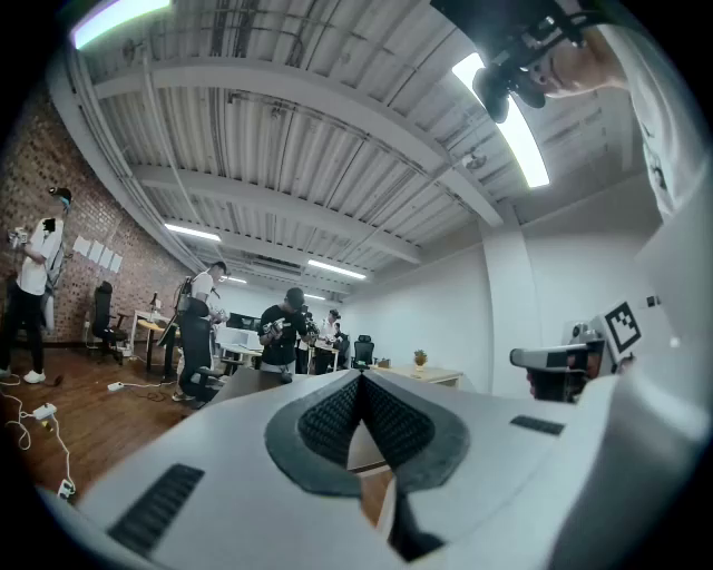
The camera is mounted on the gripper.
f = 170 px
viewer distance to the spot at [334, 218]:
96 inches
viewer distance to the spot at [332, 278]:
206 inches
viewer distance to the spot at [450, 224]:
95 inches
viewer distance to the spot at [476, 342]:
78 inches
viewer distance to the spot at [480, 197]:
56 inches
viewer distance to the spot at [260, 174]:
72 inches
